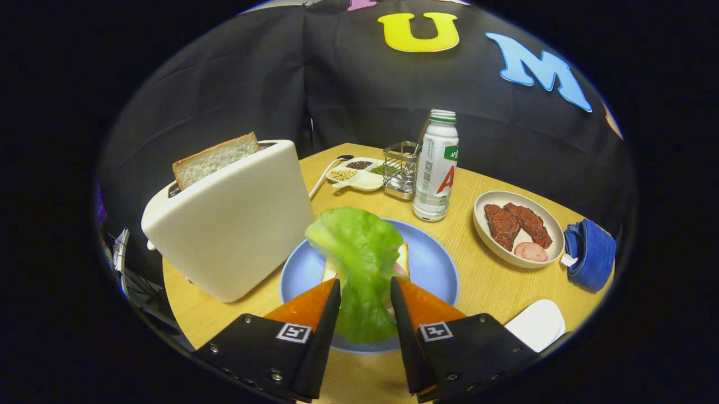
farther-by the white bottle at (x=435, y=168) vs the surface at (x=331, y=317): 15.8 centimetres
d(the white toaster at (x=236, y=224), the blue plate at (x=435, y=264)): 23.8 centimetres
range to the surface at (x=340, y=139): 77.2 centimetres
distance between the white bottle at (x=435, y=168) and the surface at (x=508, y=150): 37.9 centimetres
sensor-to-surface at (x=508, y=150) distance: 38.9 centimetres
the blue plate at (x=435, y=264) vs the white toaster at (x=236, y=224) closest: the white toaster
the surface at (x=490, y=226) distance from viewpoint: 25.9 centimetres
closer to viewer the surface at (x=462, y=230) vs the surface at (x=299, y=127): the surface at (x=462, y=230)
